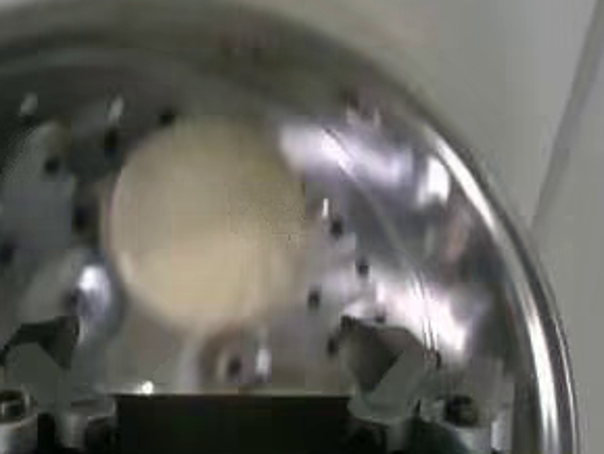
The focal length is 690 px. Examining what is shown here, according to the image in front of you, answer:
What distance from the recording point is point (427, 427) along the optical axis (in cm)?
16.0

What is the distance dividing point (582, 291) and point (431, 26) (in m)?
0.223

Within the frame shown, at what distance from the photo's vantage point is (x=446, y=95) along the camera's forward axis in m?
0.495

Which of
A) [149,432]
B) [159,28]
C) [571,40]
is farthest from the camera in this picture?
[571,40]

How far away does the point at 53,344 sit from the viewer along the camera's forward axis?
181 mm

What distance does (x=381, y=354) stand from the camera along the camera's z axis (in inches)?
7.89

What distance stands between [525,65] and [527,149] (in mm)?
60

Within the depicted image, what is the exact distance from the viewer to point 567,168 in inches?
21.00

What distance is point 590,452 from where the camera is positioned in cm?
56.2

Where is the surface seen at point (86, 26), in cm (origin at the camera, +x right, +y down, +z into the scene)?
(-7.7, -7.2, 23.3)

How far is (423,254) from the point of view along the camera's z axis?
255 mm

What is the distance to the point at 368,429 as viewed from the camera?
0.154m

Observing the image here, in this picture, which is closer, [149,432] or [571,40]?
[149,432]

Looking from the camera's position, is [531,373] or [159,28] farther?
[531,373]

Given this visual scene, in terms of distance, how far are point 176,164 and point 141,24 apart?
5.3 centimetres

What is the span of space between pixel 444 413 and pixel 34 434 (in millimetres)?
89

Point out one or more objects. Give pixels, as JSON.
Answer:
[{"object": "baozi", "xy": [214, 216]}]

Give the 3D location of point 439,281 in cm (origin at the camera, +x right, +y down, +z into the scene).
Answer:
(4.8, 1.9, 26.1)
